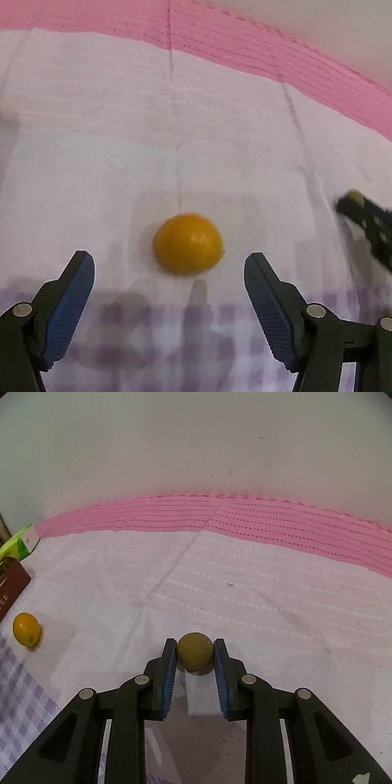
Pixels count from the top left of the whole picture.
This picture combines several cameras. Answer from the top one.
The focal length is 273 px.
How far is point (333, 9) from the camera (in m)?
0.31
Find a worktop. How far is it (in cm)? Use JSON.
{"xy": [122, 149], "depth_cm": 20.0}
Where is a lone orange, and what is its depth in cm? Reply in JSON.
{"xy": [188, 244], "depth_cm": 15.1}
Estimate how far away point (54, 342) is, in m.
0.07
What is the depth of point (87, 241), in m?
0.16
